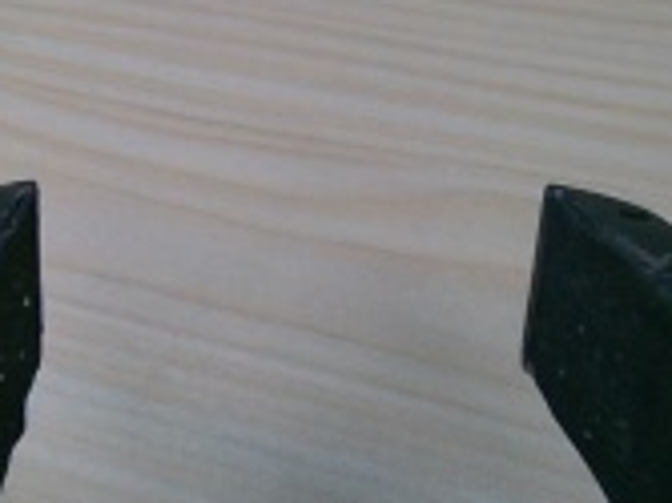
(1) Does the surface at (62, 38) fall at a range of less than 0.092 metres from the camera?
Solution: no
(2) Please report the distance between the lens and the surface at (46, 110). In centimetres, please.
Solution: 18.3 centimetres
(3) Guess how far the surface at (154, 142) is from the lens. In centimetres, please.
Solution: 17.9 centimetres
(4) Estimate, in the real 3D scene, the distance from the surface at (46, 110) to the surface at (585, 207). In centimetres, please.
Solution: 12.8 centimetres
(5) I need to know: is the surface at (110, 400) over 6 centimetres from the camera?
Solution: yes
